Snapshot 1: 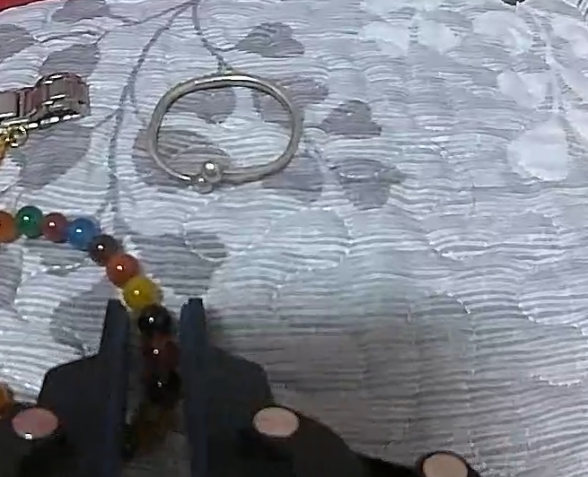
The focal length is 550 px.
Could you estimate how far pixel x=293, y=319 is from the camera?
Somewhere near 0.129 m.
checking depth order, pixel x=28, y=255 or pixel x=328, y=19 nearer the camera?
That's pixel x=28, y=255.
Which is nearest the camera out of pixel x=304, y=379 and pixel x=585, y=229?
Looks like pixel x=304, y=379.
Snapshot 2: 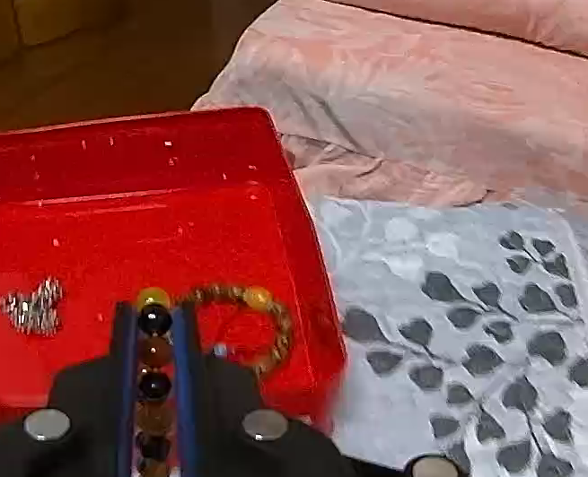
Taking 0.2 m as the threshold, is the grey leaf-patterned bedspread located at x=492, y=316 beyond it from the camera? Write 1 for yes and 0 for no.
1
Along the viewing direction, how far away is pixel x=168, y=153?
0.384 m.
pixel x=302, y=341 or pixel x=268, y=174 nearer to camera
It's pixel x=302, y=341.
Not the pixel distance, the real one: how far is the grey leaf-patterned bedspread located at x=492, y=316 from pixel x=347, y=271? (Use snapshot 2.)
About 0.098 m apart.
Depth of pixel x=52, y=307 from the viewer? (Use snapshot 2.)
0.311 m from the camera.
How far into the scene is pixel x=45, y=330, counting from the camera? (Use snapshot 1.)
About 0.121 m.
